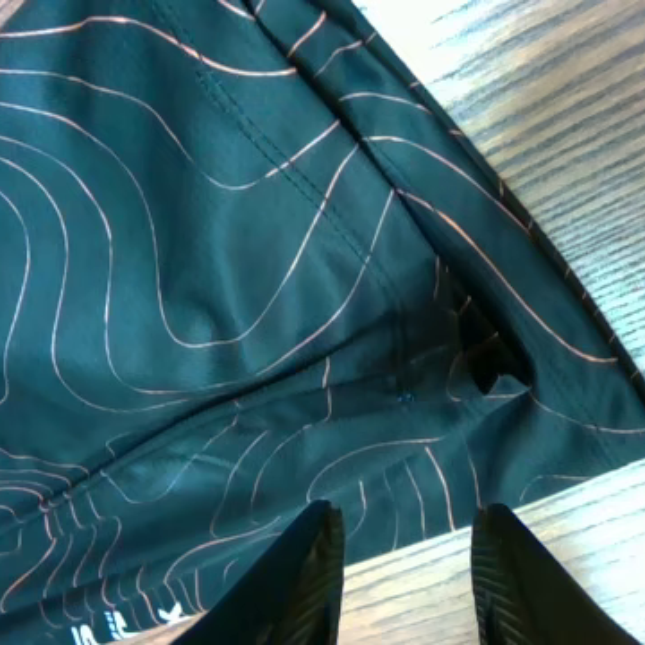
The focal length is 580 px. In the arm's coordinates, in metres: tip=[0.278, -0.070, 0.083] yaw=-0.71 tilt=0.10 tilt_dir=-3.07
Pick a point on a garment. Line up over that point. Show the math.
Garment: at (217, 307)
Where the gripper would land: (426, 303)
Offset right in the image ~ -0.059 m
Offset up in the image ~ -0.001 m
Image right, in the arm's axes = (cos(yaw), sin(yaw)) = (cos(-0.71), sin(-0.71)) = (0.758, -0.652)
Image up, in the arm's axes = (-sin(yaw), cos(yaw)) = (0.652, 0.758)
Move = offset right * image right + offset up * image up = -0.059 * (0.758, -0.652) + (-0.001) * (0.652, 0.758) = (-0.045, 0.038) m
New position = tip + move = (0.278, -0.070) + (-0.045, 0.038) = (0.233, -0.032) m
Distance to move = sqrt((-0.045)**2 + 0.038**2) = 0.059 m
Lined up before the move (within 0.02 m)? 0.059 >= 0.02, so no
